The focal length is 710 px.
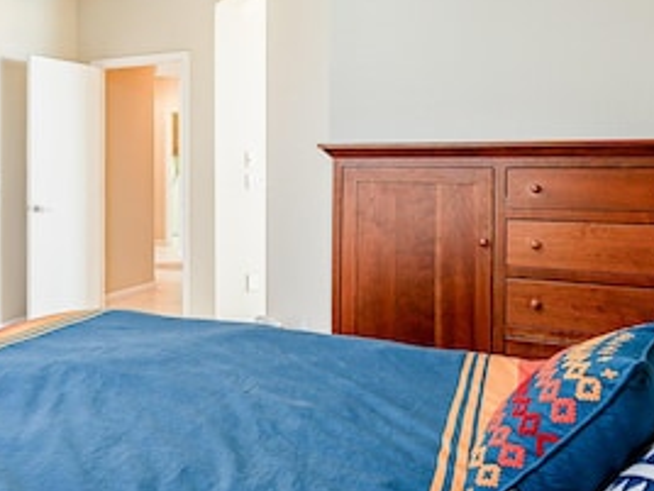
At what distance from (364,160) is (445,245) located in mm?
429

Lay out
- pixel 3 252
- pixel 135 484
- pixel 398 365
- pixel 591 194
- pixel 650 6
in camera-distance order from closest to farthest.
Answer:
pixel 135 484 < pixel 398 365 < pixel 591 194 < pixel 650 6 < pixel 3 252

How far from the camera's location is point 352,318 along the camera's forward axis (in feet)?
9.47

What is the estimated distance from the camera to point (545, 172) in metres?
2.64

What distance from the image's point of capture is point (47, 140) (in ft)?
15.2

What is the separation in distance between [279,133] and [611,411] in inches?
125

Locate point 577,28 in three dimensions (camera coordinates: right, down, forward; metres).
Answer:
(0.98, -0.90, 3.16)

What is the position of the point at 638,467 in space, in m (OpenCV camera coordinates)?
(0.37, 0.27, 1.02)

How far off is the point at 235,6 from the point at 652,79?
2.71m

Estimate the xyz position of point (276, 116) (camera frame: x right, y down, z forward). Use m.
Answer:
(-0.30, -0.74, 4.06)

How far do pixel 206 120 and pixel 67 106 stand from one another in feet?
3.33

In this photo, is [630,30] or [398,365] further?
[630,30]

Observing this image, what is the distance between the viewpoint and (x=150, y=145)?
253 inches

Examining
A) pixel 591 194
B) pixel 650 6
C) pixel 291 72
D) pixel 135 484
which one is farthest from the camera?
pixel 291 72

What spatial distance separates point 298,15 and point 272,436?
2.96 meters

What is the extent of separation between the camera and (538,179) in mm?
2644

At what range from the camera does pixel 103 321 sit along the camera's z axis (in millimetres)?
2049

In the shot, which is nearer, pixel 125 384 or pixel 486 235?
pixel 125 384

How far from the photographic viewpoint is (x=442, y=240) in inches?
109

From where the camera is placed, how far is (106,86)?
5632 millimetres

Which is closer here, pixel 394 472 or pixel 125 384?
pixel 394 472

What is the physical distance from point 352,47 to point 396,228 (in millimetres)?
1070

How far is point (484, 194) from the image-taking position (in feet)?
8.86
